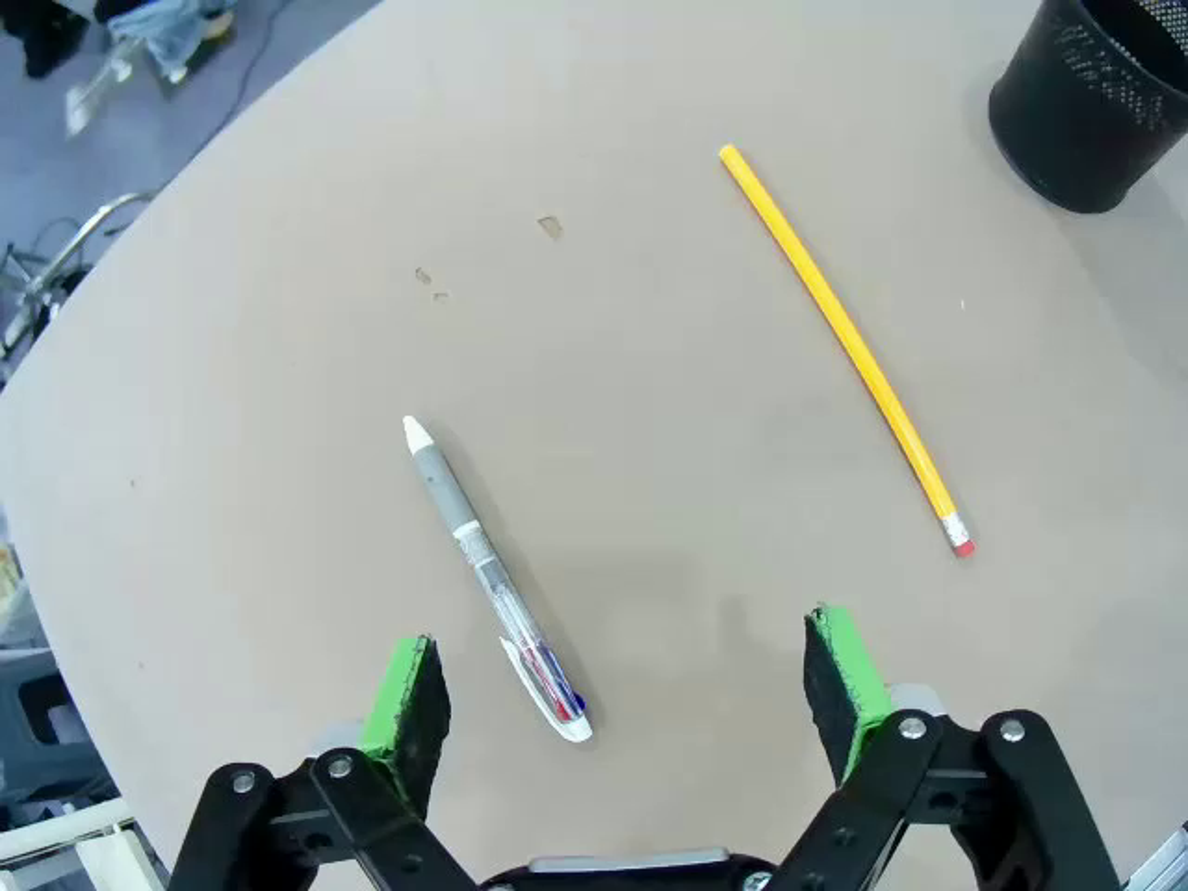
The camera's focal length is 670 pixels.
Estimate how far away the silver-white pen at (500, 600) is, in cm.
26.0
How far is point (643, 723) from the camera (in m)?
0.242
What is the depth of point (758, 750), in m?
0.233
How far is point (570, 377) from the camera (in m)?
0.261
